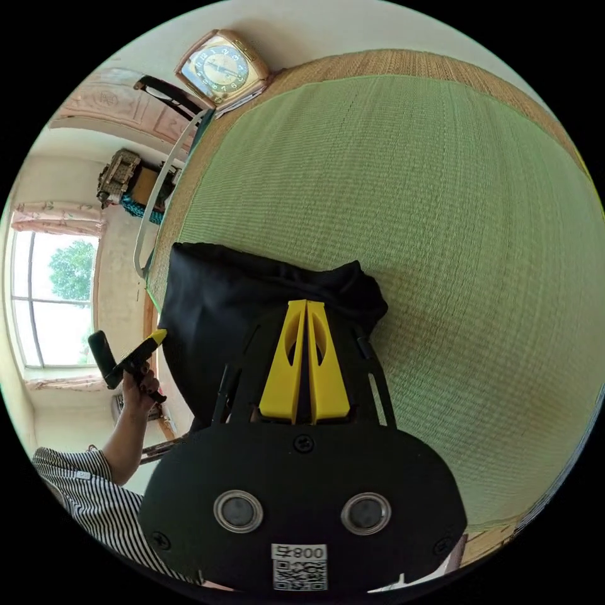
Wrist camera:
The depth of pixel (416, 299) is 166 mm.
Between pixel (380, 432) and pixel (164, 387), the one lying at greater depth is pixel (164, 387).
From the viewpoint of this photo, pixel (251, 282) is 232 mm away.
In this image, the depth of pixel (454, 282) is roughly 145 mm.
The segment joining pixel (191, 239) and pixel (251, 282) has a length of 341 mm.
